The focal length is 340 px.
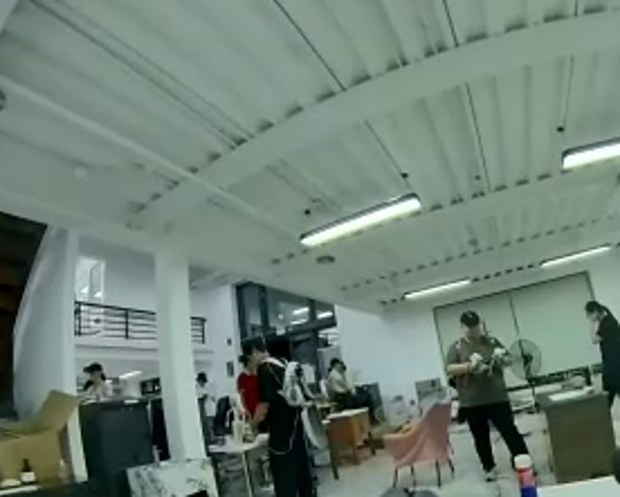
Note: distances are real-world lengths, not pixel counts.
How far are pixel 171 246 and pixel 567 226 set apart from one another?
4.815m

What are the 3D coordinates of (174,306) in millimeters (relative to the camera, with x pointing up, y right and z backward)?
(-477, -1207, -3011)

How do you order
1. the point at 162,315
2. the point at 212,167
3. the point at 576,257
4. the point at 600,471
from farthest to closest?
the point at 576,257 → the point at 162,315 → the point at 212,167 → the point at 600,471

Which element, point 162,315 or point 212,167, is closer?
point 212,167

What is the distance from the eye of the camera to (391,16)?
161.4cm

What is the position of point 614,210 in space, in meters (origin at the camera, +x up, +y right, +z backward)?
(0.731, 3.963, -3.438)

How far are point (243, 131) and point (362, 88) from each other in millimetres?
837

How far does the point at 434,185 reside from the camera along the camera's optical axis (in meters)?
3.083

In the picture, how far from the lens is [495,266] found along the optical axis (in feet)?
13.965

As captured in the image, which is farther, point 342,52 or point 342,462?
point 342,462

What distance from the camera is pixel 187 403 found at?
8.822 ft

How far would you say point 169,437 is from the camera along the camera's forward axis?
2.592 metres

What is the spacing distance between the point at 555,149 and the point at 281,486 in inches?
150.96

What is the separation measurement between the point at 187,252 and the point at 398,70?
245.2 cm

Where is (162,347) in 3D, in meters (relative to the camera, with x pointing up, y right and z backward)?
(-0.802, -1.300, -2.886)

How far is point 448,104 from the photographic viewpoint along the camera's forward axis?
216.5cm

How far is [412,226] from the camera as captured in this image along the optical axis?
11.998 feet

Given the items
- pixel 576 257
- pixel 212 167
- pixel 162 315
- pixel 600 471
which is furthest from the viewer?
pixel 576 257

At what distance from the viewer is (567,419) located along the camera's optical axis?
162.7cm

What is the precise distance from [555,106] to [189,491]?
12.379ft

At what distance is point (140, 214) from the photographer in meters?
3.037

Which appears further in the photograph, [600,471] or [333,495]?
[333,495]

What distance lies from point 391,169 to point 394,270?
205.1cm
